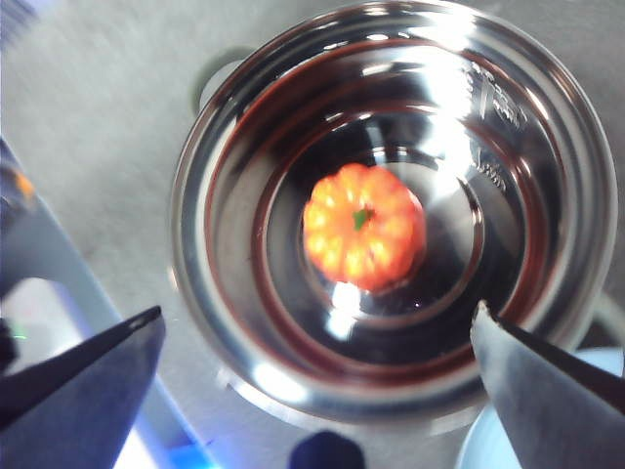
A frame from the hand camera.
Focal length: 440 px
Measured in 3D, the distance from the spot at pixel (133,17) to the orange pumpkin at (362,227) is 43.0 cm.
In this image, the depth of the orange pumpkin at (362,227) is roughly 26.2 cm.
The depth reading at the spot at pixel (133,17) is 51.5 cm.
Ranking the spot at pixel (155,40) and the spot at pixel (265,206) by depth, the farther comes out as the spot at pixel (155,40).
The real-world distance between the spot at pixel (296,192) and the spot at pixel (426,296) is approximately 12.0 cm.
